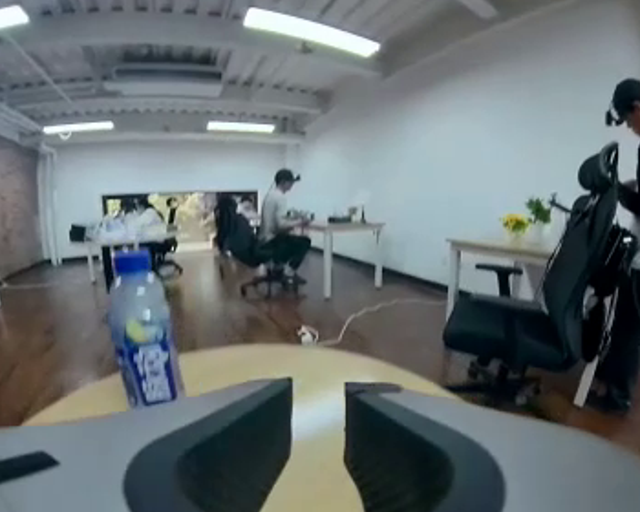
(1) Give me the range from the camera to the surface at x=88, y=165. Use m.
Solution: 4.12 metres.
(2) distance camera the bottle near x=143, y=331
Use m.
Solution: 0.27 metres.
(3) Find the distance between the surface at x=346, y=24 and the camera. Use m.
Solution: 2.44 metres.
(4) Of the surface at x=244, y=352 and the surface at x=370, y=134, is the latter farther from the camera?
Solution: Yes.
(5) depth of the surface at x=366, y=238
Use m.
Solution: 4.08 metres.
